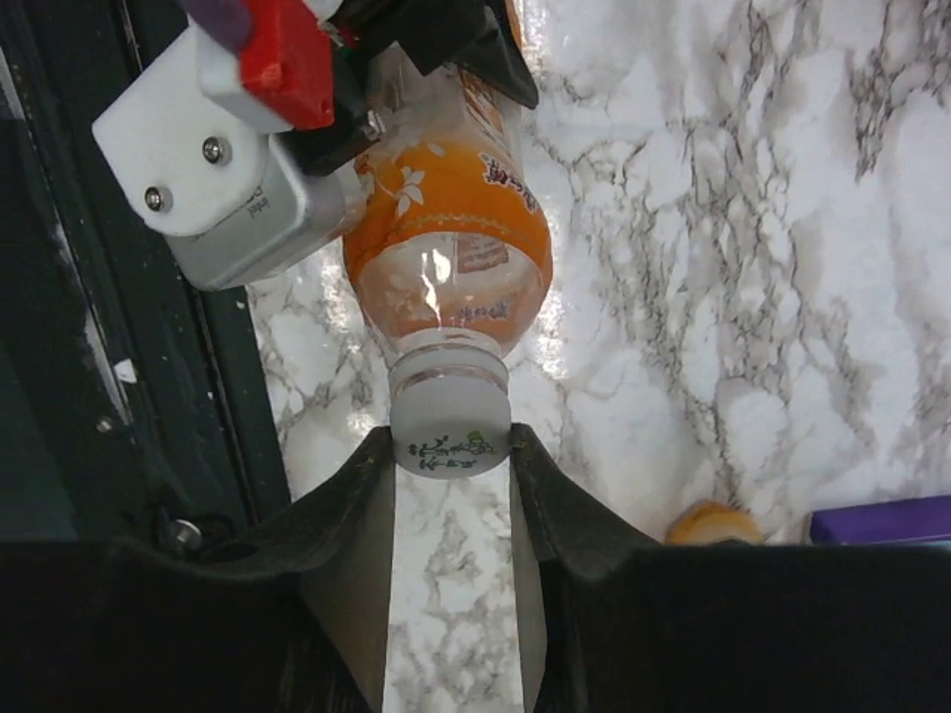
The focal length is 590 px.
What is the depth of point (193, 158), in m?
0.12
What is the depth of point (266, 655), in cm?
5.7
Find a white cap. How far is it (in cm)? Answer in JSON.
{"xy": [450, 412], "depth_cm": 13.4}
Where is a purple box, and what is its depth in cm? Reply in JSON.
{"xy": [907, 520], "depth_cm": 41.9}
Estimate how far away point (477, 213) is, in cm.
15.6
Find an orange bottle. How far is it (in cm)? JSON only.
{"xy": [448, 253], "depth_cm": 15.3}
